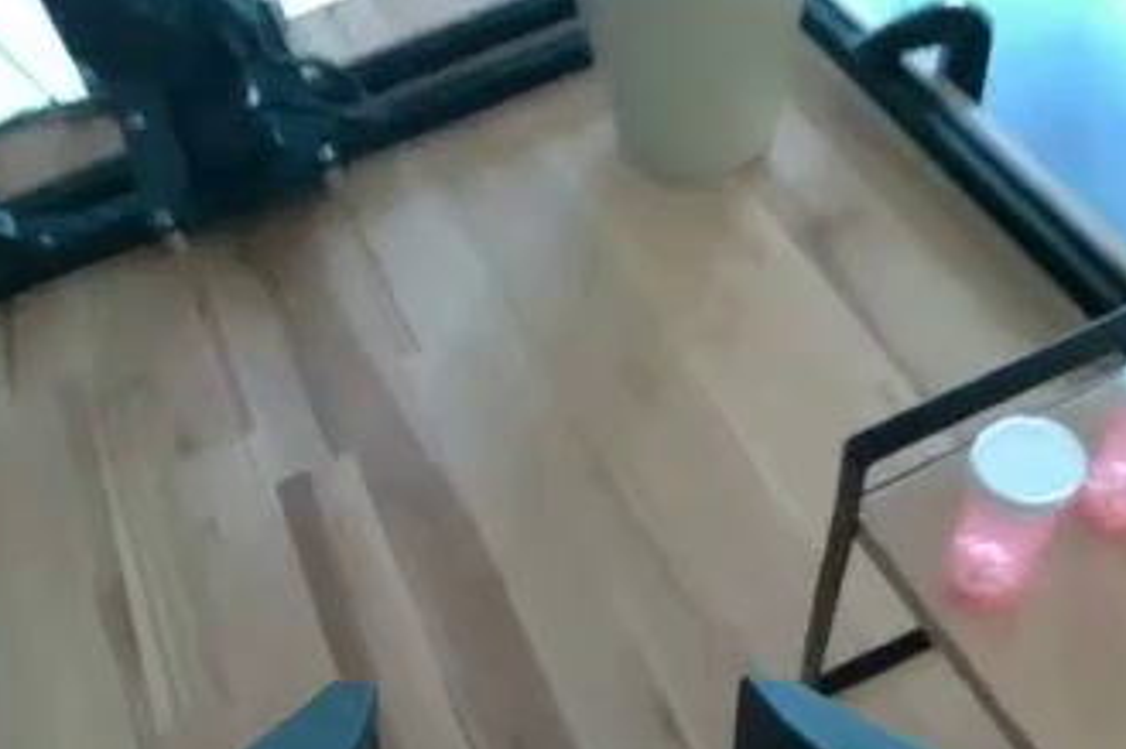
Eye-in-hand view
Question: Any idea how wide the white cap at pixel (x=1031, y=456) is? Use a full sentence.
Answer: For the white cap at pixel (x=1031, y=456), the width is 2.6 cm.

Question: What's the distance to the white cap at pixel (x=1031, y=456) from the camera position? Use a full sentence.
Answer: Relative to the camera, the white cap at pixel (x=1031, y=456) sits at a depth of 27.6 cm.

